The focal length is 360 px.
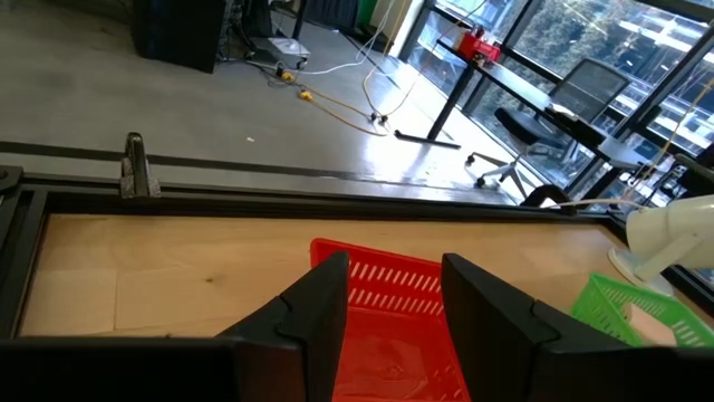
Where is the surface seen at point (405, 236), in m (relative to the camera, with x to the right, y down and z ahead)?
(0.051, 0.035, 0.407)

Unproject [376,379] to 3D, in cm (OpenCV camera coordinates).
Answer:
(1.1, 12.3, 25.4)

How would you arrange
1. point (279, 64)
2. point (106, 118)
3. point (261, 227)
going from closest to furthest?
point (261, 227) < point (106, 118) < point (279, 64)

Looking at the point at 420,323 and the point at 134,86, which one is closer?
the point at 420,323

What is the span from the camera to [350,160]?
2378 millimetres

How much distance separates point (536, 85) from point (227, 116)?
2.989 meters

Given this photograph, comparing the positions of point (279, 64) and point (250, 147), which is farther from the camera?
point (279, 64)

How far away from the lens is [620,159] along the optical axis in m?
1.767

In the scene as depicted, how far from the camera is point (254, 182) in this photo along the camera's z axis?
5.867ft

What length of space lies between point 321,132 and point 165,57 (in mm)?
1132

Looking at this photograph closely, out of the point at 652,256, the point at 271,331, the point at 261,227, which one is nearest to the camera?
the point at 271,331

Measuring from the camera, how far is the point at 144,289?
239mm

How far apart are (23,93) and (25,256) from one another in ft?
6.587

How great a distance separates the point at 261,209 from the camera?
0.334 metres

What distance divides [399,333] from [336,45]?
4.689 meters

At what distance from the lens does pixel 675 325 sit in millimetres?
418

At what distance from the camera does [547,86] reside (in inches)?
137.07

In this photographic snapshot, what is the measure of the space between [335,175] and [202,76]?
119.7cm

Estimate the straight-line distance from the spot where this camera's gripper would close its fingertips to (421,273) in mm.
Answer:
184

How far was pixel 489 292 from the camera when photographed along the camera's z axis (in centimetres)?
7.8

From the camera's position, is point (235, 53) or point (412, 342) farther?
point (235, 53)

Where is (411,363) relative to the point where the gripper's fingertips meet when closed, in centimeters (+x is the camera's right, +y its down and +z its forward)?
(2.9, 10.3, 16.7)

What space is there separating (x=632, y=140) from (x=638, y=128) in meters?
0.100

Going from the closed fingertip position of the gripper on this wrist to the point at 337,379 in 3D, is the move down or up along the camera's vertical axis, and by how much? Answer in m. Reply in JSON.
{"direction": "down", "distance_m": 0.098}

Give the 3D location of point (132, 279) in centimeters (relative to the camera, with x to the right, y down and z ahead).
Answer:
(-15.3, 5.0, 24.1)

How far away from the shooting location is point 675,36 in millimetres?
2798

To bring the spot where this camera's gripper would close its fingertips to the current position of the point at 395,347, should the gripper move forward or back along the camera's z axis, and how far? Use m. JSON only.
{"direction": "forward", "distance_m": 0.173}
